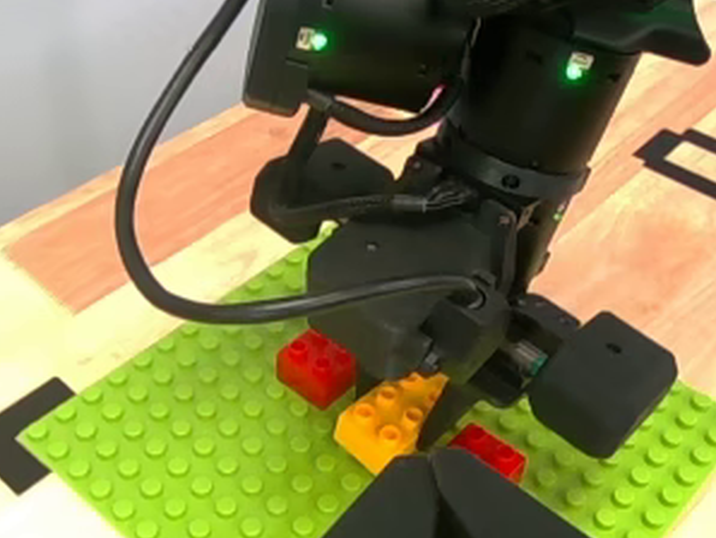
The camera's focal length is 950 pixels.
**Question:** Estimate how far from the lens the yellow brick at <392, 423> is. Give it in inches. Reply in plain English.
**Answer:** The camera is separated from the yellow brick at <392, 423> by 17.1 inches.

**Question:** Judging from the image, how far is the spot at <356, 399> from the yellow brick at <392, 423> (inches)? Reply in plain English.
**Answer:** Between the spot at <356, 399> and the yellow brick at <392, 423>, the distance is 1.1 inches.

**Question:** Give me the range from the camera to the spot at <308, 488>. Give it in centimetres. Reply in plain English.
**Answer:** The spot at <308, 488> appears at a camera distance of 42.4 centimetres.

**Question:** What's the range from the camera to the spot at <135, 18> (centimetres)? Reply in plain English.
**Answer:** The spot at <135, 18> has a depth from the camera of 124.6 centimetres.

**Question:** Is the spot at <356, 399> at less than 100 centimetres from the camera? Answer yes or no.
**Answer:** yes

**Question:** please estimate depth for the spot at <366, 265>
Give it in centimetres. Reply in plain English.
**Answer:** The spot at <366, 265> sits 33.3 centimetres from the camera.

